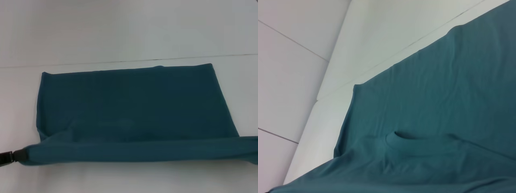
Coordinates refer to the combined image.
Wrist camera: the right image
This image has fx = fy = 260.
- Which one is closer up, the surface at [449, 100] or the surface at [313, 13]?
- The surface at [449, 100]
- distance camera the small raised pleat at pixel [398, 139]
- 48.0 cm
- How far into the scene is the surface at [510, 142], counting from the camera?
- 31.8 cm
